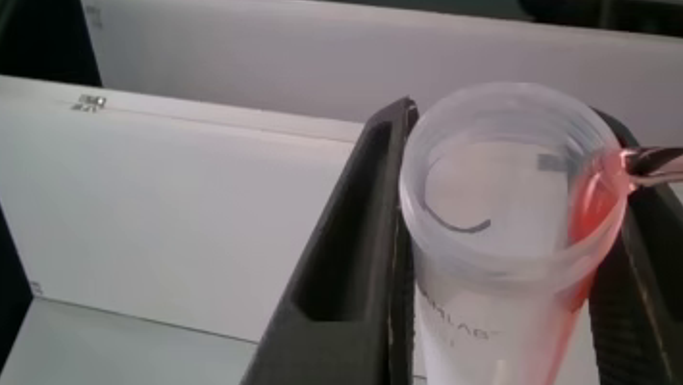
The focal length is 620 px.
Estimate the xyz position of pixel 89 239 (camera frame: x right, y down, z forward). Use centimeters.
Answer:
(-43.2, 7.9, 116.8)

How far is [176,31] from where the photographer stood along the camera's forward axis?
117.2cm

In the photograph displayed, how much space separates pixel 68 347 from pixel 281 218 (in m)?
0.589

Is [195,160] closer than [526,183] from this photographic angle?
No

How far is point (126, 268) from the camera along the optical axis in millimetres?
1183

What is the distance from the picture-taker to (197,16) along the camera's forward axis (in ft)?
3.723

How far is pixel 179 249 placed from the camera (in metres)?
1.092

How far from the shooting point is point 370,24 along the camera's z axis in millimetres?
1022

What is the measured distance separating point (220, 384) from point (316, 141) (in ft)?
1.788

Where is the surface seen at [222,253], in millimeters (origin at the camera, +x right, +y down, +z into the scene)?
(-188, 97, 1059)

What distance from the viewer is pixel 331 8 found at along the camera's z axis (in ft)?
3.440

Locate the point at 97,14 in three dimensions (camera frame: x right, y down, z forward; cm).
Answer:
(-44.9, -33.4, 121.3)

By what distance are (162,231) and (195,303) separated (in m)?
0.164

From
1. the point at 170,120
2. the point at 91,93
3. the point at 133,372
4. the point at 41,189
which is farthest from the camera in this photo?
the point at 133,372

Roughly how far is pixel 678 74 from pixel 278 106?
0.700 m

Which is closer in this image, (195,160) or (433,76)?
(195,160)

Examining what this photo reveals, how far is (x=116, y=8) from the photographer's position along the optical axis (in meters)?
1.188

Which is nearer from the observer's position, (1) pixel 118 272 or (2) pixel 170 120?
(2) pixel 170 120

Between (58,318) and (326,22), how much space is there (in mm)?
781

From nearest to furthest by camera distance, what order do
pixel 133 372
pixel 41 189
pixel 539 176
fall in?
pixel 539 176 < pixel 41 189 < pixel 133 372

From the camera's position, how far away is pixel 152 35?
3.916 feet

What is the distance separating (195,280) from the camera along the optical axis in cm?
113.1

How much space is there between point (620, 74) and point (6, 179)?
1.037 metres
